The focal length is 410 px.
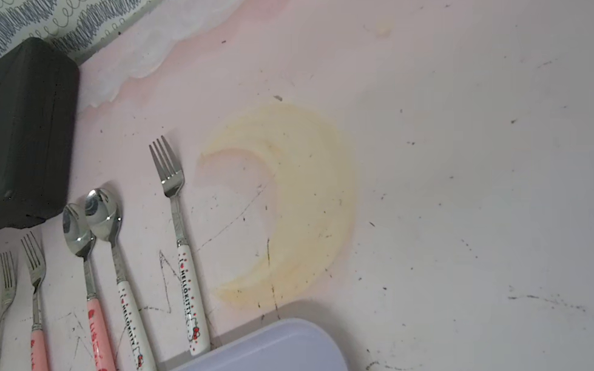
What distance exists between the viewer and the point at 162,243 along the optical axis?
33.8cm

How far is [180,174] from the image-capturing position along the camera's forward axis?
1.152 feet

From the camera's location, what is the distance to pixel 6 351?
0.377m

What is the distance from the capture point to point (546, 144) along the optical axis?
0.799 feet

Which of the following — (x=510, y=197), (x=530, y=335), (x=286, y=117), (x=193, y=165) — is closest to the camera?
(x=530, y=335)

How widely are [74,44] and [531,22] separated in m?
0.484

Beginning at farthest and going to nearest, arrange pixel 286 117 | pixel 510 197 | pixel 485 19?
1. pixel 286 117
2. pixel 485 19
3. pixel 510 197

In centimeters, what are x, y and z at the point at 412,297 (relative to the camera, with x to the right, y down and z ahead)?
(6.5, 6.1, 24.4)

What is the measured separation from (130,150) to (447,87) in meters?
0.289

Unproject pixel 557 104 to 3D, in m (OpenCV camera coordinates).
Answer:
(0.144, -0.042, 0.248)

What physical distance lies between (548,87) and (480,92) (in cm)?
3.4

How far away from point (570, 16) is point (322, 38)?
16.0 cm

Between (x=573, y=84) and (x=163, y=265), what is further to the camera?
(x=163, y=265)

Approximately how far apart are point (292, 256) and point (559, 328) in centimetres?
15.0

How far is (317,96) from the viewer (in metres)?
0.319

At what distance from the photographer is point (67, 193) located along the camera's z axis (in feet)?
1.348

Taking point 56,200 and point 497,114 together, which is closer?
point 497,114

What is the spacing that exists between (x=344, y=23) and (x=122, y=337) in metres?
0.300

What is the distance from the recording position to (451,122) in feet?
0.885

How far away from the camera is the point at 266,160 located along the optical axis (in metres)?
0.319

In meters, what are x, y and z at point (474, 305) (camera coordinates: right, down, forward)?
(0.094, 0.061, 0.230)

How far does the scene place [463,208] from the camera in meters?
0.249
